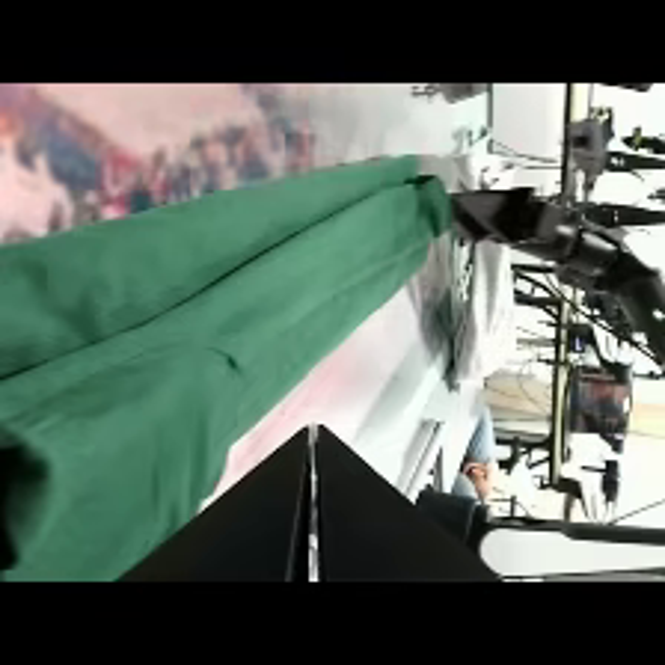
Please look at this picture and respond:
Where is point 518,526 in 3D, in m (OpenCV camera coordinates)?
(0.232, 0.205, 0.796)

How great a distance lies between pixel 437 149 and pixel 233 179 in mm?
472

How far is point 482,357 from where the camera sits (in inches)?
40.51

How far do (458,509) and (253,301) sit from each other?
0.479 meters

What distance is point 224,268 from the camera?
1.409 ft

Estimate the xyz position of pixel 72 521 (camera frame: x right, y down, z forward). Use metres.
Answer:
(-0.108, 0.081, 0.324)

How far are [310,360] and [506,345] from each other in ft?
1.930

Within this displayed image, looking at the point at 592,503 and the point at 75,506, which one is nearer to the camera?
the point at 75,506

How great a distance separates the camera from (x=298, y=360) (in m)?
0.544

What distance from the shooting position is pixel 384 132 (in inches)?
26.66

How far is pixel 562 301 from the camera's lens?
268.1cm

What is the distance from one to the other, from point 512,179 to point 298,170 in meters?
0.578

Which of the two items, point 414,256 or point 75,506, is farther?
point 414,256

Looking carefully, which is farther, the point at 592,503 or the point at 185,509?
the point at 592,503

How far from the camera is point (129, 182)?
0.358 m

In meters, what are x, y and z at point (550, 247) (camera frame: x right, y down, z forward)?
(0.273, -0.109, 0.809)

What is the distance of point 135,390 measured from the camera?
354 mm

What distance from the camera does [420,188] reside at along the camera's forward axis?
72.5cm

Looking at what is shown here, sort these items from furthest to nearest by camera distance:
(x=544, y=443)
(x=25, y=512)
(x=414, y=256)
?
(x=544, y=443), (x=414, y=256), (x=25, y=512)

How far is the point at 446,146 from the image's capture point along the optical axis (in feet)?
2.904

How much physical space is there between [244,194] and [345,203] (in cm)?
16.1

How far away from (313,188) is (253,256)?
94 millimetres

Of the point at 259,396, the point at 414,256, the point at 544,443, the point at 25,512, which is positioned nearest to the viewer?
the point at 25,512
